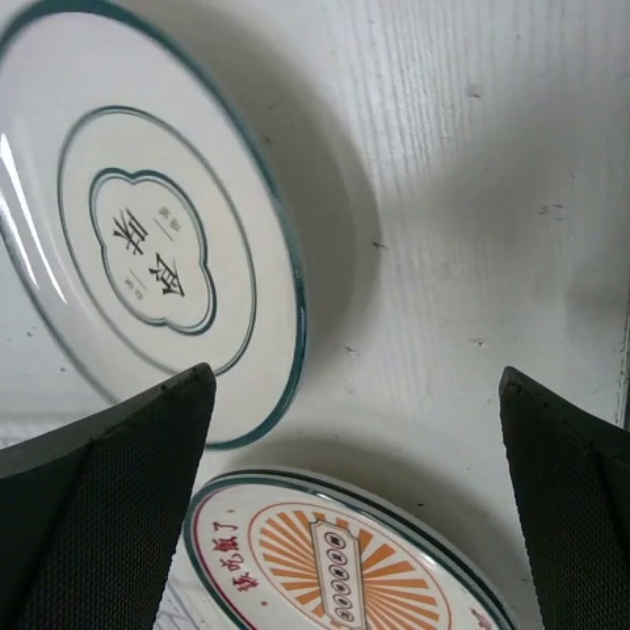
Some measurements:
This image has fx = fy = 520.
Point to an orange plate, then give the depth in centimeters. (339, 565), 28.4 centimetres
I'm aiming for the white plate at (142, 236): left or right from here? left
